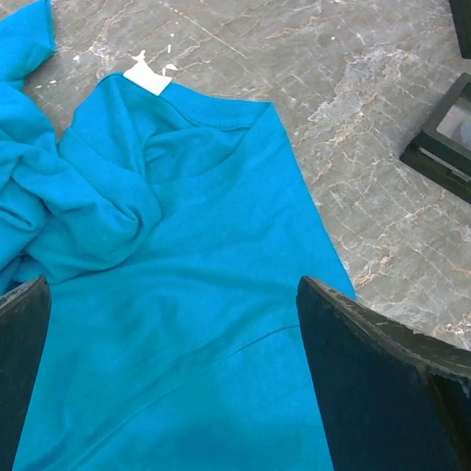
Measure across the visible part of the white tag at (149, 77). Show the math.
Actual size: about 2.5 cm
Edge pixels: (136, 64), (162, 91)
Apparent size = sqrt((162 - 136)^2 + (91 - 64)^2) = 37 px
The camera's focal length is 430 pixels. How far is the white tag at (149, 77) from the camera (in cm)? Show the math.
Distance = focal length * actual size / apparent size = 430 * 2.5 / 37 = 29.1 cm
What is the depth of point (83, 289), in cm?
23.7
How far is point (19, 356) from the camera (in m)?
0.12
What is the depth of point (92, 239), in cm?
22.3
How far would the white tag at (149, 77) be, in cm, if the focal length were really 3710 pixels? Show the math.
Distance = focal length * actual size / apparent size = 3710 * 2.5 / 37 = 250.7 cm
